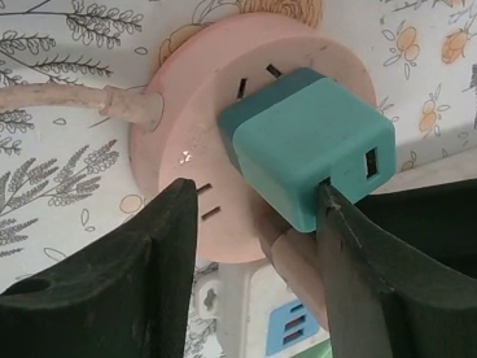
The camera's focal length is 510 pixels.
**Question:** If the photo is rotated 90 degrees clockwise, which ends up farther right: the socket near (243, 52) or the teal plug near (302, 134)?
**Answer:** the socket

**Question:** Sweeping your gaze up the frame from its lower edge, which would you notice first, the teal plug or the socket?
**Answer:** the teal plug

